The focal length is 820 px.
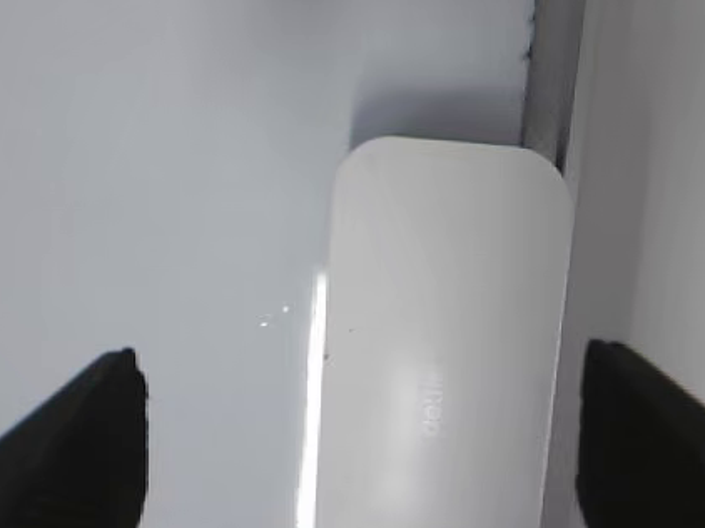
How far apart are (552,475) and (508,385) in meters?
0.039

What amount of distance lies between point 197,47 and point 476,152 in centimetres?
8.2

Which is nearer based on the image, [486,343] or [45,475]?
[45,475]

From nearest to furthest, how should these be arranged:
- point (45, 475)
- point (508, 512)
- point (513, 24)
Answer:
point (45, 475) → point (513, 24) → point (508, 512)

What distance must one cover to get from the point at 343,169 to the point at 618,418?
0.433ft

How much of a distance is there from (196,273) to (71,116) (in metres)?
0.057

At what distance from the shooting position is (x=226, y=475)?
0.260m

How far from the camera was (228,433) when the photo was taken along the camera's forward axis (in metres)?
0.257

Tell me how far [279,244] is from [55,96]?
0.076 metres

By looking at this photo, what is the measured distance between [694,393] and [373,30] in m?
0.141

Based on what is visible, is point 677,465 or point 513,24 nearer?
point 677,465

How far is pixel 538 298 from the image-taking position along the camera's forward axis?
22.8 centimetres

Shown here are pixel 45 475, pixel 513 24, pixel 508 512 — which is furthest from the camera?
pixel 508 512

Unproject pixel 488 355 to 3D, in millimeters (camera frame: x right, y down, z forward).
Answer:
(39, 26, 234)

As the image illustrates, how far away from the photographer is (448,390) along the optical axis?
0.238 metres

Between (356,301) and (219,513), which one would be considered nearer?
(356,301)

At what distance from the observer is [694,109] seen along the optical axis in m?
0.222

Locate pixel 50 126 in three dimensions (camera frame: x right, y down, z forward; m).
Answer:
(-0.086, -0.040, 0.236)

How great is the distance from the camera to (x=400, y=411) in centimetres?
24.1

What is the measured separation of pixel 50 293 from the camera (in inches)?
9.85

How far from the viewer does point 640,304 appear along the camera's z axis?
0.238 meters

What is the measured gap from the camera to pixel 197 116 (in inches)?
9.11

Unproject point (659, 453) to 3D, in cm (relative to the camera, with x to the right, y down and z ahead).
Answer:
(3.4, 2.1, 9.3)
